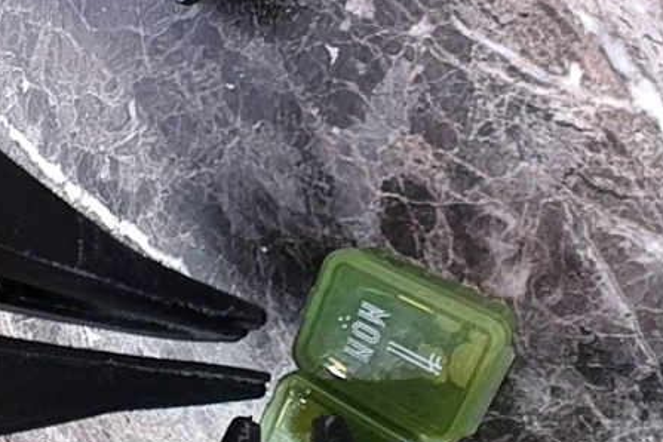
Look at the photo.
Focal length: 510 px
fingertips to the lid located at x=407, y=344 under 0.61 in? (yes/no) no
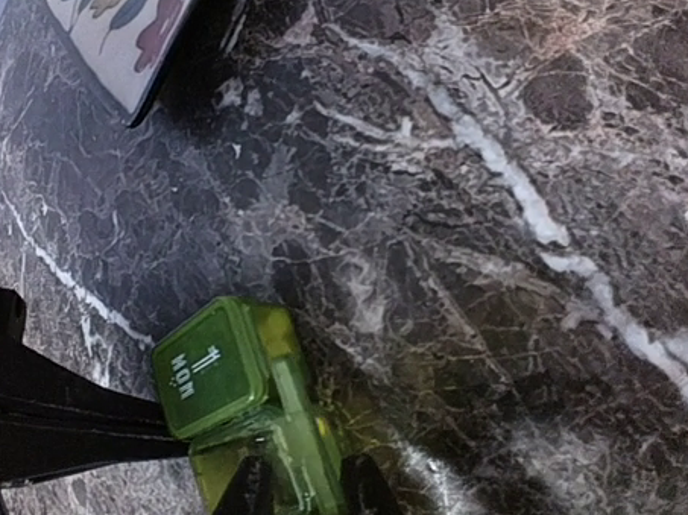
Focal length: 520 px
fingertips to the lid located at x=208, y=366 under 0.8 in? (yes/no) no
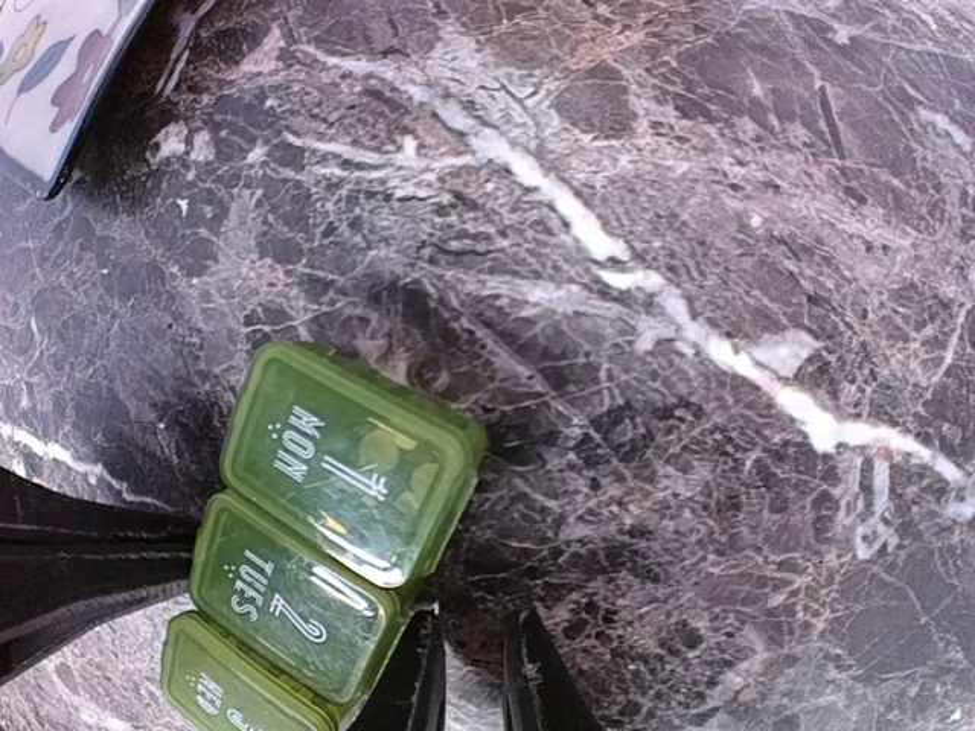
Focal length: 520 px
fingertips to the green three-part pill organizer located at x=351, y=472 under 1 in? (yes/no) no
